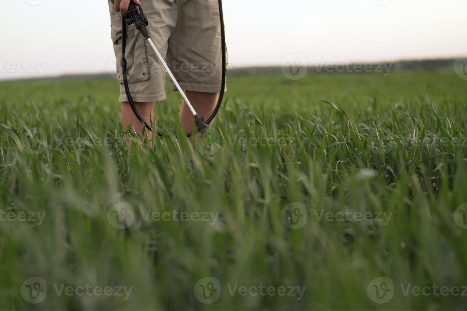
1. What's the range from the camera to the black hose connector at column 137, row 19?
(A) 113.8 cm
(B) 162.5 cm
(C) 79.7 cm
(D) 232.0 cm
(B)
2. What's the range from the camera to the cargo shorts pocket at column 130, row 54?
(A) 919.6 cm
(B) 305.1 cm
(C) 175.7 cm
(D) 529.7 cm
(C)
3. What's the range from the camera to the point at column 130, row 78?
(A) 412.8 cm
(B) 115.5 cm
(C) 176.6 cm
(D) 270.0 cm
(C)
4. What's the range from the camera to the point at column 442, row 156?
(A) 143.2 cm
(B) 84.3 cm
(A)
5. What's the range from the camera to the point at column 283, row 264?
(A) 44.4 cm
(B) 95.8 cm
(B)
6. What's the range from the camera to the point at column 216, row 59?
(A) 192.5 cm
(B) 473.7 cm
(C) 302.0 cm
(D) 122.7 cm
(A)
